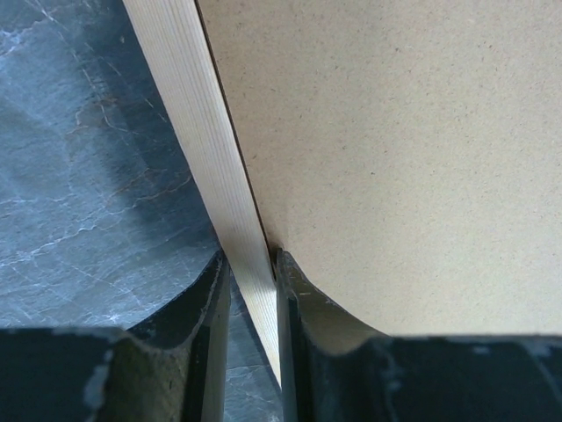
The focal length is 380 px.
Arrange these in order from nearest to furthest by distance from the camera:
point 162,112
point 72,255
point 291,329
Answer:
1. point 291,329
2. point 162,112
3. point 72,255

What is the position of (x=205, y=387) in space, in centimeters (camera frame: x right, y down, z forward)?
(-1.4, 3.2, 6.7)

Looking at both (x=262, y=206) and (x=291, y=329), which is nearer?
(x=291, y=329)

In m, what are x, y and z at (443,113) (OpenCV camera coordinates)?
(0.058, -0.035, 0.140)

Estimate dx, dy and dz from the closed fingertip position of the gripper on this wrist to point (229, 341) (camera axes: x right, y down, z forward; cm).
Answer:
(-1.6, 4.9, 4.8)

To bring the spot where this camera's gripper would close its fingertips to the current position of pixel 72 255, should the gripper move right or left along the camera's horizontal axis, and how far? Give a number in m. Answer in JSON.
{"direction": "left", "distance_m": 0.069}

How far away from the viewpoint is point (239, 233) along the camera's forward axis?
150 mm

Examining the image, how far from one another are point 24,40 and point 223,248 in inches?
3.67

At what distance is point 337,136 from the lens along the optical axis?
5.34 inches

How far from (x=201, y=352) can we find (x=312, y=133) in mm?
89

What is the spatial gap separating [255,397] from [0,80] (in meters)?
0.218

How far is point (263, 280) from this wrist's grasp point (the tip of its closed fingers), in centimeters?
2.4

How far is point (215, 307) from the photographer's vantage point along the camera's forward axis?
91mm

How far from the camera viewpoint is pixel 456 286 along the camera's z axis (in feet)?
0.677

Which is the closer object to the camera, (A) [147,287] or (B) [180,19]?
(B) [180,19]

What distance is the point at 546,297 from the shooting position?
236 millimetres

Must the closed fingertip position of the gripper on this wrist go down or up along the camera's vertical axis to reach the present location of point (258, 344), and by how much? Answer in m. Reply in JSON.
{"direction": "down", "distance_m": 0.053}

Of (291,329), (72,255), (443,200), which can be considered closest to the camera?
(291,329)

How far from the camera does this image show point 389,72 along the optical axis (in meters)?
0.125

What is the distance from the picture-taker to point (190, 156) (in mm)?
125

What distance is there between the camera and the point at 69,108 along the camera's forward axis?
108 millimetres

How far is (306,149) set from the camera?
0.136 metres

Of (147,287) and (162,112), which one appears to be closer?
(162,112)

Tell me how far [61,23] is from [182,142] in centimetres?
4.5

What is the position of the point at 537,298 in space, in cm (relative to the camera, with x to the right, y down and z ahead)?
(15.2, 5.2, 23.3)

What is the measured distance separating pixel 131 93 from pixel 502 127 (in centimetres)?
13.6

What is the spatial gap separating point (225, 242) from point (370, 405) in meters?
0.117
